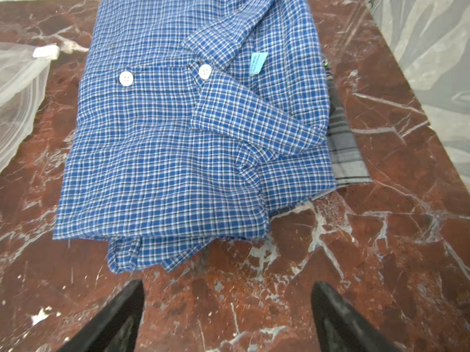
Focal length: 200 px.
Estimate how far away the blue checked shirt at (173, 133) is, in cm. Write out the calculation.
True span ≈ 23.0 cm
Edges: (76, 133), (325, 133)
Apparent span = 325 - 76 = 249 px
Distance from the camera = focal length × true span / apparent span = 200 × 23.0 / 249 = 18.5 cm
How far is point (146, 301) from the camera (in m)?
0.166
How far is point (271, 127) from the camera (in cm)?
17.0
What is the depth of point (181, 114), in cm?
19.3
